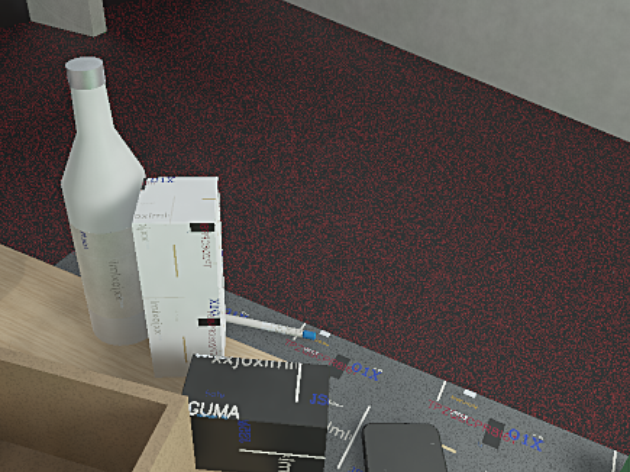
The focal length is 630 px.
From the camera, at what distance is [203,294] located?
1.875 feet

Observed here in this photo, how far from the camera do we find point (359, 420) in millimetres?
612

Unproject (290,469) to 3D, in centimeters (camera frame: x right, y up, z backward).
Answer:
(-2.2, -19.6, -55.5)

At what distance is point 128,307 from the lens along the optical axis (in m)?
0.636

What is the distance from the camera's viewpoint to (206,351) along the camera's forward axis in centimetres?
61.8

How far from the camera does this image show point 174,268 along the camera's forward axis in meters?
0.549

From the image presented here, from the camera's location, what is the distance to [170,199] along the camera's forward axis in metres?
0.544

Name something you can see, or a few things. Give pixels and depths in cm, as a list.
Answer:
- box (258,416): 52.0 cm
- bottle (103,209): 55.6 cm

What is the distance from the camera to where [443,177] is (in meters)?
2.411

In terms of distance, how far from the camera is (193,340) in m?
0.608
